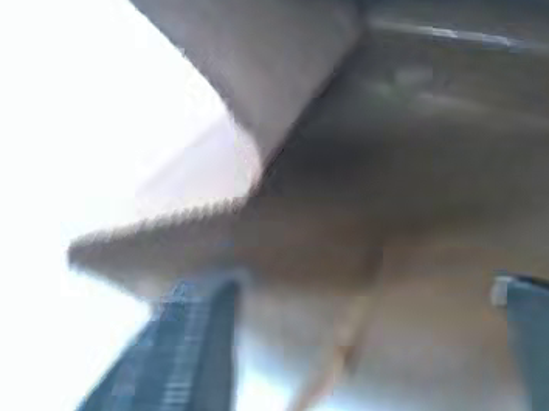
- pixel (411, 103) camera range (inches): 8
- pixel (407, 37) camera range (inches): 8
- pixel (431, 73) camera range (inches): 8
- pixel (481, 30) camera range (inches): 7
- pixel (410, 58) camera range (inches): 8
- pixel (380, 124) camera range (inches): 8
